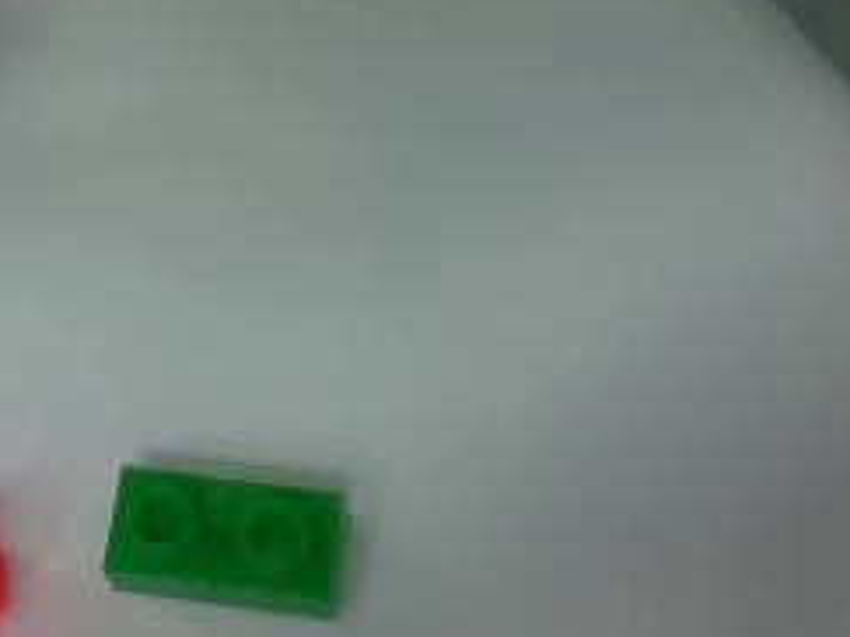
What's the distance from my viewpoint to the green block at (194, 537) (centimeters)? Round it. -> 28 cm
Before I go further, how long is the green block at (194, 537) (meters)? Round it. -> 0.03 m
